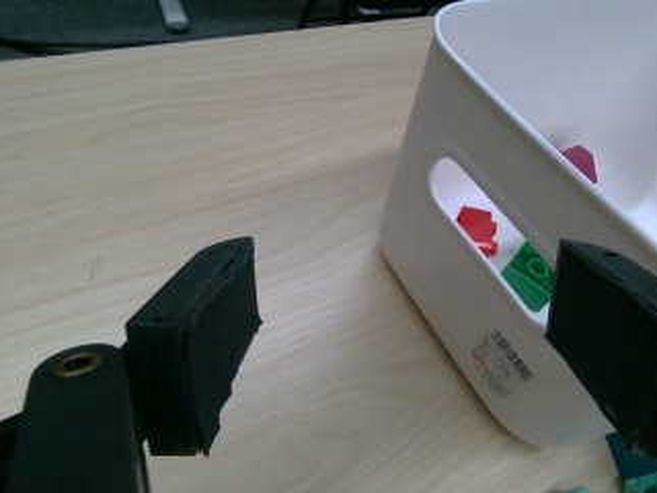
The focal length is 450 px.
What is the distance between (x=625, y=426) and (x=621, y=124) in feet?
1.09

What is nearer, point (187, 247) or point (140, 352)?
point (140, 352)

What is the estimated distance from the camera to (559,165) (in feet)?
0.43

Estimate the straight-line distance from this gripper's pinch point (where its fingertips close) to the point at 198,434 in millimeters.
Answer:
61

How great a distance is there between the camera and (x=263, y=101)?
14.57 inches

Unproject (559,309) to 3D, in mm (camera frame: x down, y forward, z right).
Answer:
(13, 91, 49)

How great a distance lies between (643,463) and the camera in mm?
207

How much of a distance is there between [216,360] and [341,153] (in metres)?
0.28

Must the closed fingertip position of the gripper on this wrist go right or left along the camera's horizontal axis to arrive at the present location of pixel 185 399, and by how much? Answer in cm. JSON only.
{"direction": "left", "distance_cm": 4.2}

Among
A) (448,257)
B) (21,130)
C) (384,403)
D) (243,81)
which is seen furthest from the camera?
(243,81)

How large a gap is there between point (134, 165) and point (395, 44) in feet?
0.96

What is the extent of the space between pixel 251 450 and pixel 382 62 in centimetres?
36.4

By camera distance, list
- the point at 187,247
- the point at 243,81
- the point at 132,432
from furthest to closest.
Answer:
1. the point at 243,81
2. the point at 187,247
3. the point at 132,432

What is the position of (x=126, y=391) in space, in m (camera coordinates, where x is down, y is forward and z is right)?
(0.020, 0.063, -0.027)

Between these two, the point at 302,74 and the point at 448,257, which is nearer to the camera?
the point at 448,257

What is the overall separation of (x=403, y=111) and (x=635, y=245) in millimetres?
293

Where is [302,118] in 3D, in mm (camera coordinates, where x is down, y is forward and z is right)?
(-104, 364, -20)

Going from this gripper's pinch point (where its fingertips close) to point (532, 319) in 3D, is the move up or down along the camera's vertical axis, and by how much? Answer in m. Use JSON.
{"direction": "down", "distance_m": 0.022}

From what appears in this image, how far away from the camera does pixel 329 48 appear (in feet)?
1.42

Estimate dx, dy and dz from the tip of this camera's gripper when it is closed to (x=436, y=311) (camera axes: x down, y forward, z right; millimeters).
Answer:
(28, 124, 38)

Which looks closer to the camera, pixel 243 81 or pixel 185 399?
pixel 185 399

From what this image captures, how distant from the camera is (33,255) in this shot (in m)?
0.26

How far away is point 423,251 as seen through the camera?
0.742ft

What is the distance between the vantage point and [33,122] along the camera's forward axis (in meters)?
0.33

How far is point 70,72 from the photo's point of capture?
14.23 inches

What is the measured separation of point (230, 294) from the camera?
0.280 feet

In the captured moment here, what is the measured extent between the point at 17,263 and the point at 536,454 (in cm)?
29.8
